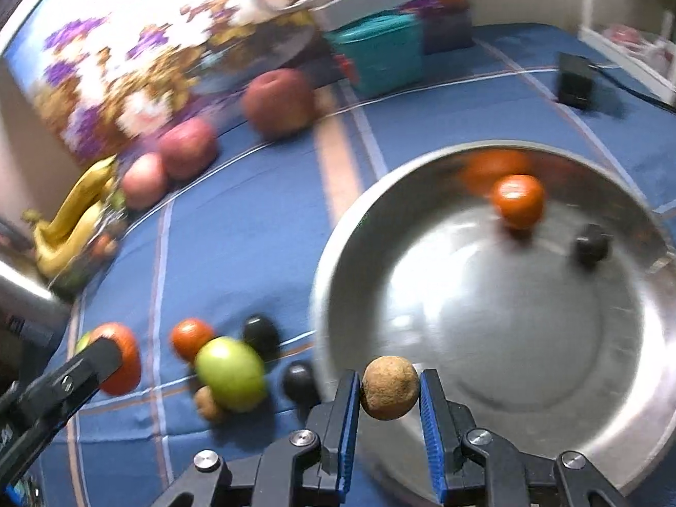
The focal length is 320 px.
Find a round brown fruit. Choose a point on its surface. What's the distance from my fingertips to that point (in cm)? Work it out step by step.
Where the fingertips would meet: pixel (387, 384), depth ≈ 12.9 cm
Round brown fruit: pixel (390, 395), depth ≈ 11.4 cm
Ahead = object depth − fingertip depth = 11.4 − 12.9 = -1.5 cm
Right of the fingertips ≈ 0.1 cm
Down from the fingertips ≈ 0.0 cm
Straight-line distance = √(ahead² + right² + down²) = √((-1.5)² + 0.1² + 0.0²) = 1.5 cm
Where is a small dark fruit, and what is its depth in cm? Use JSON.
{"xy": [590, 247], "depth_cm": 16.7}
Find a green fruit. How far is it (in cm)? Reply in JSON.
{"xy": [230, 373], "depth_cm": 16.8}
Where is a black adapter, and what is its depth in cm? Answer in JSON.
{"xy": [573, 82], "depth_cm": 21.0}
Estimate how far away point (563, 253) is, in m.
0.187
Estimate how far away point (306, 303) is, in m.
0.210
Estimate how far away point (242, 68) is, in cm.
27.7
